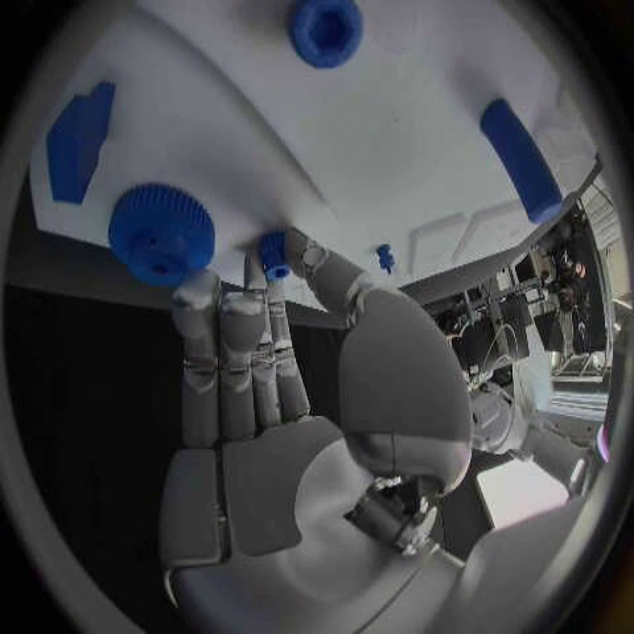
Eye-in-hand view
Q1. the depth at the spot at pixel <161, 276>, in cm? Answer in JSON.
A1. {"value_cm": 7.8}

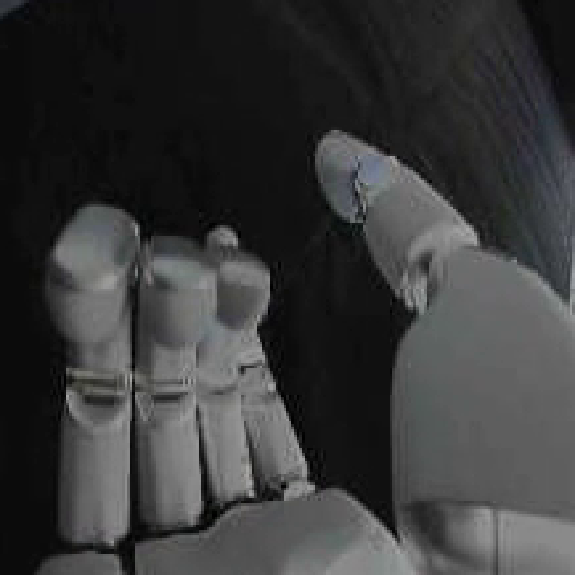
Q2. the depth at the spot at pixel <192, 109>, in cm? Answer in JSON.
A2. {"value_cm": 59.4}

